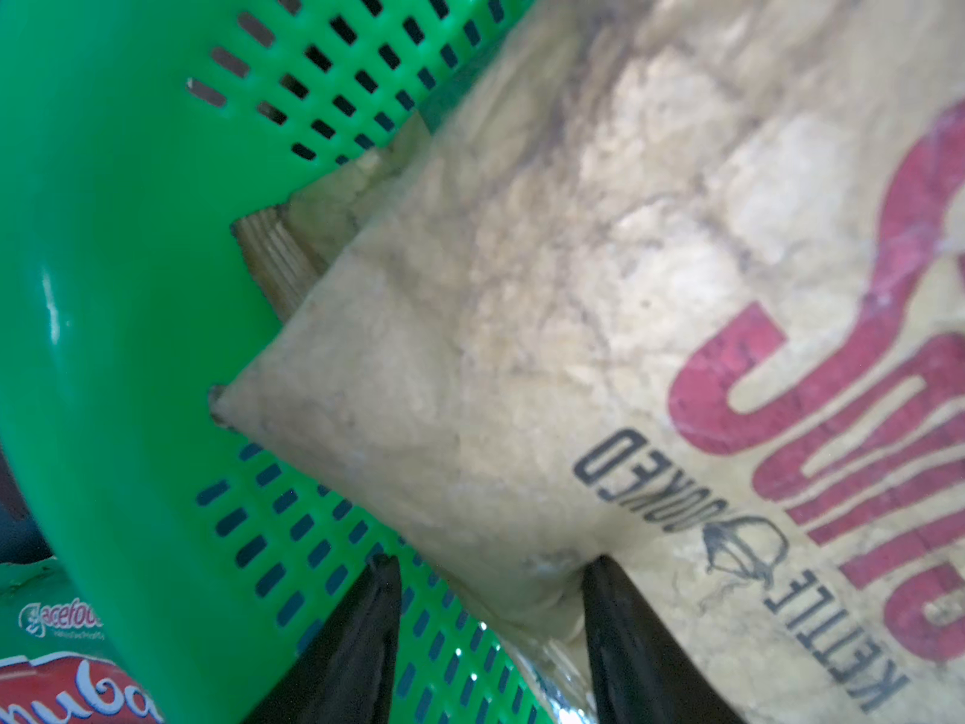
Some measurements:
To get the green basket seen at column 155, row 119 more centred, should the arm rotate the camera a bit right? No.
To drag the bag seen at column 689, row 333 toward the middle of the image, which side of it do you hold, right or left? Left.
